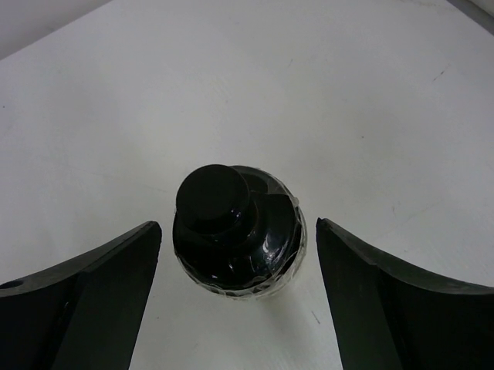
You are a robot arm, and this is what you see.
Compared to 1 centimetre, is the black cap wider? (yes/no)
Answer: yes
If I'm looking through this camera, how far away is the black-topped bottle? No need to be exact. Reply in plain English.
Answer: The black-topped bottle sits 10 centimetres from the camera.
